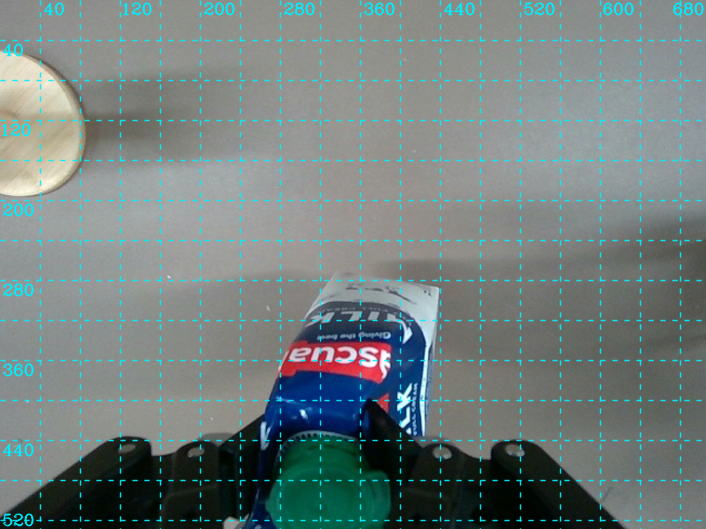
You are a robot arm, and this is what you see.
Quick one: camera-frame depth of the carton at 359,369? About 0.143 metres
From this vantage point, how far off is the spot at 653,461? About 0.442 metres
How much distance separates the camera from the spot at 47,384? About 0.435 metres
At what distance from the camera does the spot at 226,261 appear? About 0.409 metres
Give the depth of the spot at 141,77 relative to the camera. About 0.379 metres
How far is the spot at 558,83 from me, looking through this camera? About 0.375 metres
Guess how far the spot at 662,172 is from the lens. About 0.388 metres
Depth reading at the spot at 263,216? About 0.401 metres
